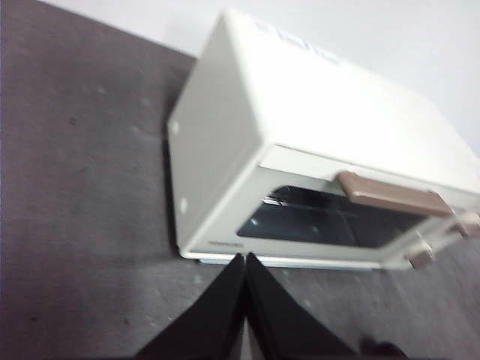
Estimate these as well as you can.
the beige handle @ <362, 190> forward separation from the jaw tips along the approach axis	6 in.
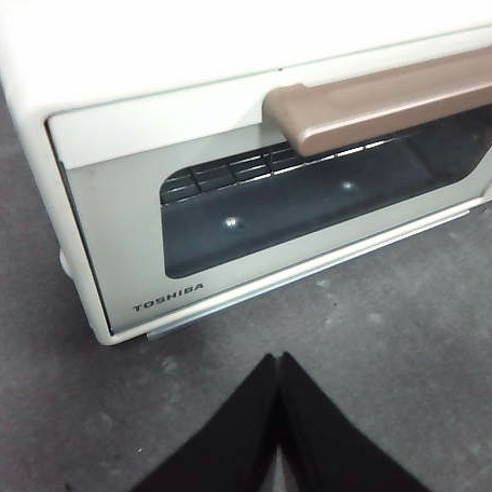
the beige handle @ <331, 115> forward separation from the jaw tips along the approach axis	3 in.
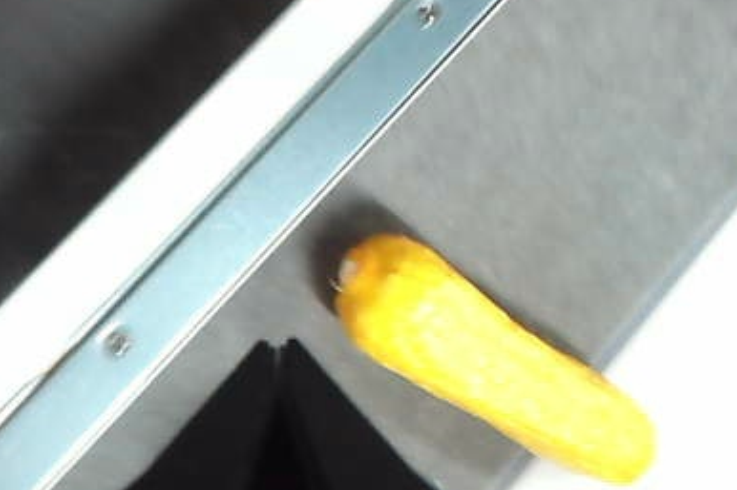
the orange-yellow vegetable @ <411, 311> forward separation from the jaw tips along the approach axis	5 in.
